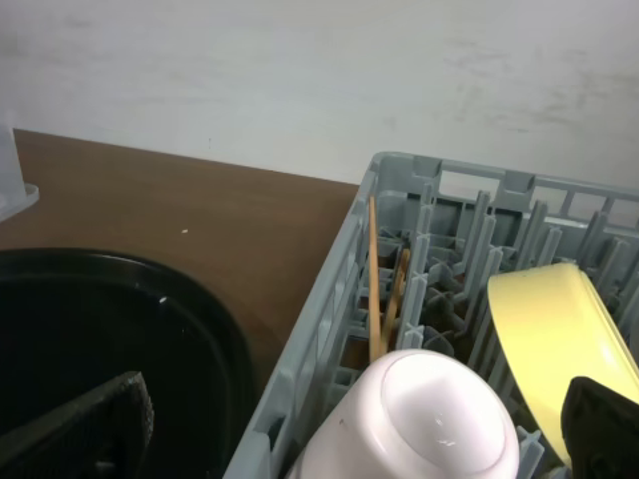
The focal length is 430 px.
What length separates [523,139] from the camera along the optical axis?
0.557 m

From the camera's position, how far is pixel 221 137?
663mm

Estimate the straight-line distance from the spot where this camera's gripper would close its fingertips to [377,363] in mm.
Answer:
63

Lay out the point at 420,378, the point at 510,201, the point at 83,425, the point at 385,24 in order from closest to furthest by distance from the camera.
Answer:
the point at 83,425
the point at 420,378
the point at 510,201
the point at 385,24

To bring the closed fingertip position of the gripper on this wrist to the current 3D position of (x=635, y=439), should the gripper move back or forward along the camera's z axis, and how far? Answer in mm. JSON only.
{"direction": "back", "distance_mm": 28}

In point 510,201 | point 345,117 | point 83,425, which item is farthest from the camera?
point 345,117

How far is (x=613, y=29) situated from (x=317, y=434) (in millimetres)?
567

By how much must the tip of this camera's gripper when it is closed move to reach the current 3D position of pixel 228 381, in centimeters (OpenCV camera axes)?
(-7.0, 6.4, 21.0)

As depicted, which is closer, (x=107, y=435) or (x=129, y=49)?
(x=107, y=435)

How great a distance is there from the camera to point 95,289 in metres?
0.396

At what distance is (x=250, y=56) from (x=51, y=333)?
422 millimetres

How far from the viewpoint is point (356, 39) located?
0.552 meters

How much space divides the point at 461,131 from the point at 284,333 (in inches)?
14.92

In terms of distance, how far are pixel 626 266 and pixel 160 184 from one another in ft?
1.854

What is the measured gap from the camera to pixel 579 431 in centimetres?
8.4

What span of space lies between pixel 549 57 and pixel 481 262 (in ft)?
0.957

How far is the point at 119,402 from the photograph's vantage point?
3.40 inches

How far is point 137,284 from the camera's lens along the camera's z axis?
0.404 metres

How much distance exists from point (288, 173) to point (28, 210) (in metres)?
0.327

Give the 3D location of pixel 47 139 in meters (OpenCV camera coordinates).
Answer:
(-0.431, -0.160, 0.718)

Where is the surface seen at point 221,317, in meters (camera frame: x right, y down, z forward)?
(-0.079, 0.064, 0.360)

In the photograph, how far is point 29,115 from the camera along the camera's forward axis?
2.382ft

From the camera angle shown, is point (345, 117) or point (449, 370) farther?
point (345, 117)

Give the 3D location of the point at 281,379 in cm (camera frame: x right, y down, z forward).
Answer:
(-1.6, 6.1, 19.1)

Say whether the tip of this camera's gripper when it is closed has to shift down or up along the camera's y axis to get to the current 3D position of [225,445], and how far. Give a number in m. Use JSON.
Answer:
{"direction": "down", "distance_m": 0.087}

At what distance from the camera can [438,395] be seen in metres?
0.145

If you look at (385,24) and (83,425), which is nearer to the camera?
(83,425)
